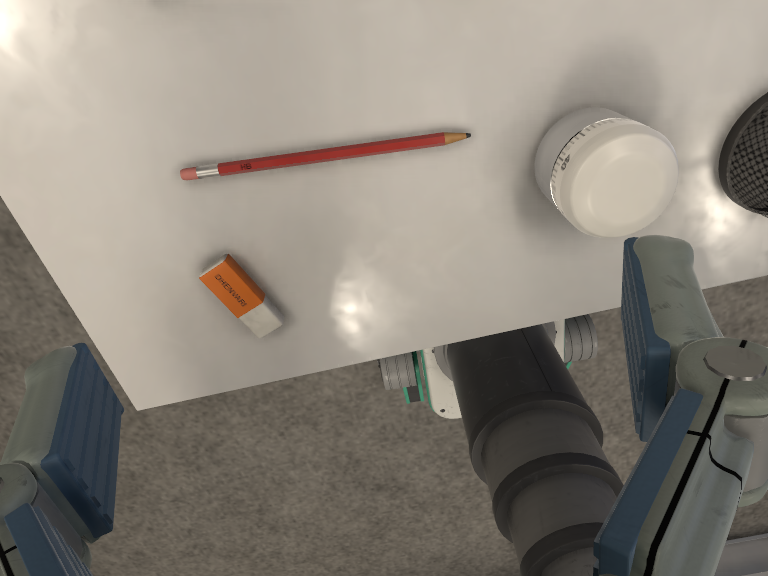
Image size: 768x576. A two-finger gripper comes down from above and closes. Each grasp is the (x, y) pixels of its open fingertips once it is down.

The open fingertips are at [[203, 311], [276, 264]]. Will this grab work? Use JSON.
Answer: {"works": true}

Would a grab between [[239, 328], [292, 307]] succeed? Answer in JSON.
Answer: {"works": true}

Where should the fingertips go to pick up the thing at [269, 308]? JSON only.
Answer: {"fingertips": [[219, 310], [270, 277]]}

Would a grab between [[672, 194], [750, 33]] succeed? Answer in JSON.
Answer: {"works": false, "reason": "misses"}

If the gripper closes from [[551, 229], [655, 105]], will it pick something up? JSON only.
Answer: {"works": true}

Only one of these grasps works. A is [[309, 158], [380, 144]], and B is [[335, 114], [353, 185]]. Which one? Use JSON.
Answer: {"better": "B", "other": "too_narrow"}

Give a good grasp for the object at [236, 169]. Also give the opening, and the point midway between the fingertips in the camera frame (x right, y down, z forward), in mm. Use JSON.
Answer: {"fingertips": [[326, 132], [328, 172]], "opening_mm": 24, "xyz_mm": [-34, -81, 310]}

